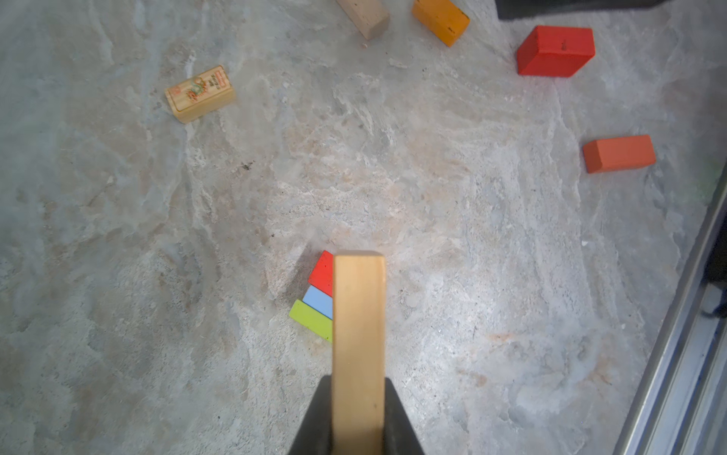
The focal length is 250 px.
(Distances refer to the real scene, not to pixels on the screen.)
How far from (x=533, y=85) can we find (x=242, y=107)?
0.319m

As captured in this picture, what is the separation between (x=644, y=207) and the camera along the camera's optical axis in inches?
10.66

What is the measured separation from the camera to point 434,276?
25.0cm

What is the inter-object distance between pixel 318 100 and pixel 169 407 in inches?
12.06

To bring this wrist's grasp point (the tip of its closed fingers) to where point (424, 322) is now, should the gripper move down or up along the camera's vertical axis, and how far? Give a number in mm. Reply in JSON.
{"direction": "down", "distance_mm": 22}

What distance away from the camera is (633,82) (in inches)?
11.41

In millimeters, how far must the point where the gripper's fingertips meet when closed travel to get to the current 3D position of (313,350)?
152

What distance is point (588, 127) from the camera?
0.280 m

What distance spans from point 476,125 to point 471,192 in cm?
7.1

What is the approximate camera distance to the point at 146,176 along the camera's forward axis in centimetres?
25.0

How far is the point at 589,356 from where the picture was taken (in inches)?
9.75

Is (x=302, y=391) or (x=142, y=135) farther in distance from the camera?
(x=142, y=135)

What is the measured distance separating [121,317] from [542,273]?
1.332 feet

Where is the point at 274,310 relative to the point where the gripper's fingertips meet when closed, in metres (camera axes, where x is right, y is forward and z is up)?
(-0.071, 0.145, -0.009)

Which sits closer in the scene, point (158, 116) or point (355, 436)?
point (355, 436)

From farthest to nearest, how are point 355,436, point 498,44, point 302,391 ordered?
1. point 498,44
2. point 302,391
3. point 355,436

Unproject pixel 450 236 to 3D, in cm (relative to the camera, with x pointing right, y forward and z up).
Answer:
(10.1, 25.6, 0.5)

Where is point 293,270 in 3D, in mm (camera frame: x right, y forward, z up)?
(-55, 245, -26)

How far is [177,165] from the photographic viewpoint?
0.253 m

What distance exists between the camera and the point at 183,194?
24.9cm

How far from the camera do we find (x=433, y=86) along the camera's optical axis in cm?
27.7

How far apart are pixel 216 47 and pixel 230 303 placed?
9.89 inches

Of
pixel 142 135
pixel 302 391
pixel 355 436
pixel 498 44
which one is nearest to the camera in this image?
pixel 355 436

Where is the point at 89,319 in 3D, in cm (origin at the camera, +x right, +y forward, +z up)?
(-23.8, 23.0, -6.4)

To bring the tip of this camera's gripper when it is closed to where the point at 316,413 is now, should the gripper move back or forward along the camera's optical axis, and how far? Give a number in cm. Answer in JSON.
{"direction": "back", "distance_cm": 2.5}

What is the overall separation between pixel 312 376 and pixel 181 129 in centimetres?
26.1
